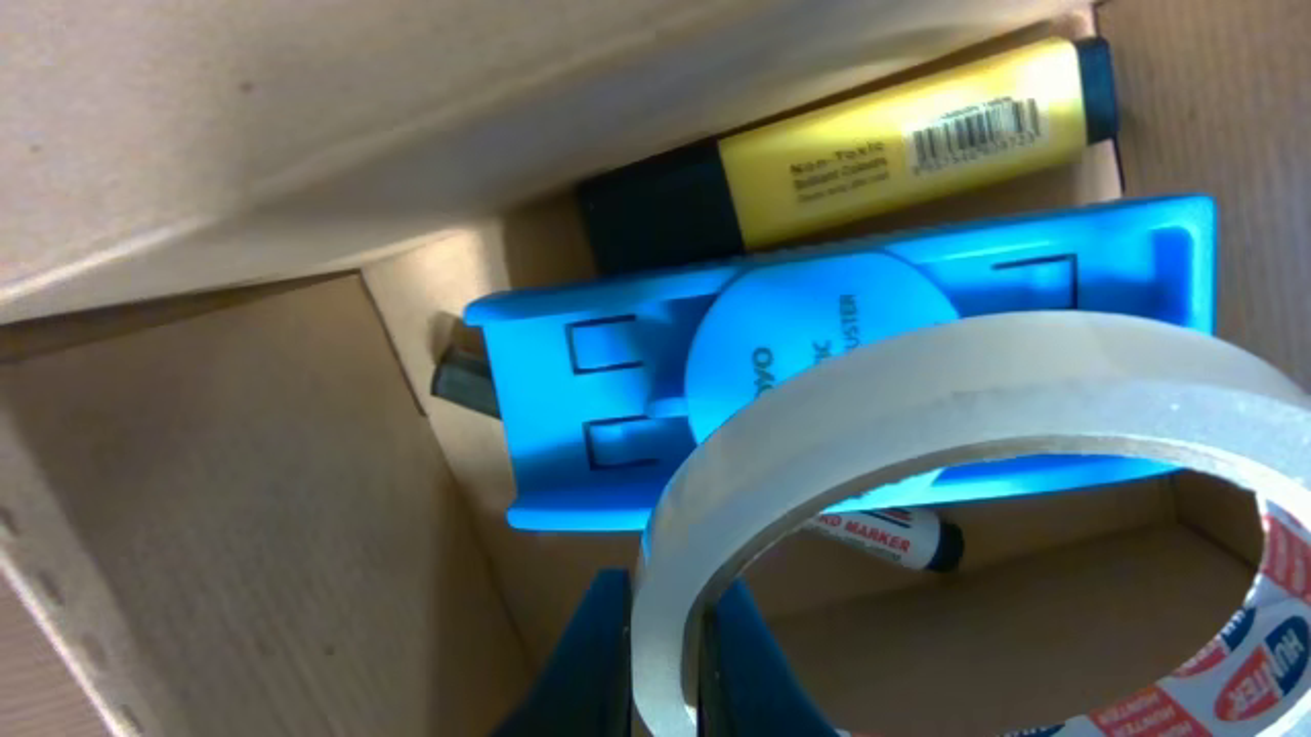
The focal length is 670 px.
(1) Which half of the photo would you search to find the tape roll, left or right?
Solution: Right
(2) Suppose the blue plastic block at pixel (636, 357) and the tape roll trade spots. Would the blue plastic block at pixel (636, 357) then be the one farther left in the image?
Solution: No
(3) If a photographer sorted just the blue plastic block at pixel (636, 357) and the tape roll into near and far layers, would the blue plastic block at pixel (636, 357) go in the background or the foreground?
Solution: The background
